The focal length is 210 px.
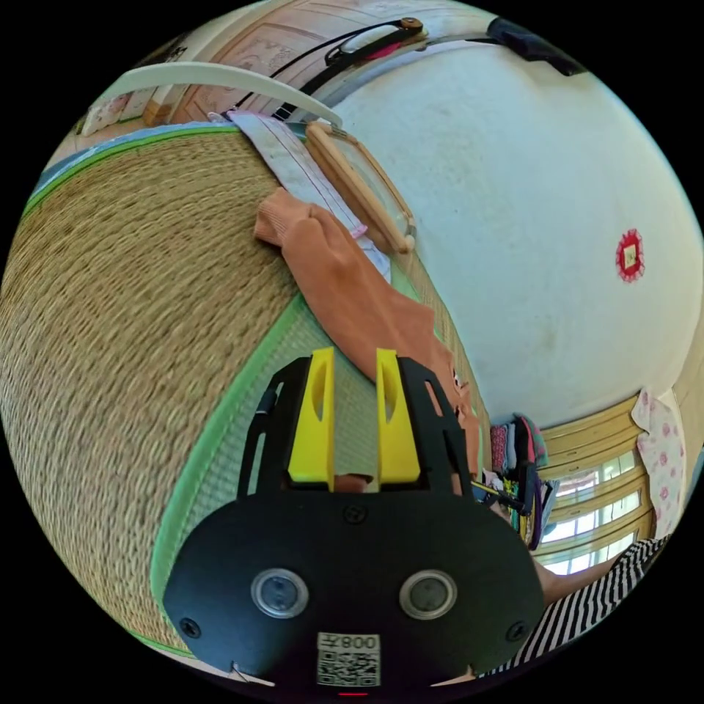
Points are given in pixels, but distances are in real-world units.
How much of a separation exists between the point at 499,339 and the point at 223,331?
1405 millimetres

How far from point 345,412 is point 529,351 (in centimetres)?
148.5

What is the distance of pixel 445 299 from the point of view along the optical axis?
1.002 m

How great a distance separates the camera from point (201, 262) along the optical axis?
0.495ft

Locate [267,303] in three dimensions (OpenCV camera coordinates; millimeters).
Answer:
(-94, -59, 206)

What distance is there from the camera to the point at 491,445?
1622 millimetres

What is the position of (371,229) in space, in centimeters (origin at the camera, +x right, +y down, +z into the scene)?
(4.2, -31.6, 44.7)

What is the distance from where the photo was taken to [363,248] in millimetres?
423

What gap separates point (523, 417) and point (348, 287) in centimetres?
210.8

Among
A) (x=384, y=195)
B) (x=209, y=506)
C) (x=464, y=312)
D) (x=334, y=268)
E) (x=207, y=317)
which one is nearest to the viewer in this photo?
(x=209, y=506)

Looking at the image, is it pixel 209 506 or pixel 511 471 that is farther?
pixel 511 471

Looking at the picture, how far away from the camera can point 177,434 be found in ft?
0.360

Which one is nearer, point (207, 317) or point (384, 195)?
point (207, 317)

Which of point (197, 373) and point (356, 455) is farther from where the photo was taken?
point (356, 455)

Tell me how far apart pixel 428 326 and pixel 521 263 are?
29.65 inches

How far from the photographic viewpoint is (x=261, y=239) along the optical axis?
0.214m

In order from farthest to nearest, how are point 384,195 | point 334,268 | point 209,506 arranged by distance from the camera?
point 384,195 → point 334,268 → point 209,506

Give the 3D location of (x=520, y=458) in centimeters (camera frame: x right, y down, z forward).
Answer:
(138.5, 83.2, 125.4)

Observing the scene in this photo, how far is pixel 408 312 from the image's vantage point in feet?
1.515

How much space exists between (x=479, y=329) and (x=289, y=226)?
1.217 m

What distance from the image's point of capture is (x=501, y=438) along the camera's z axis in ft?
5.296

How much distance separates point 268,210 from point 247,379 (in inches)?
7.20

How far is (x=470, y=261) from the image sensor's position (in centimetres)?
81.7
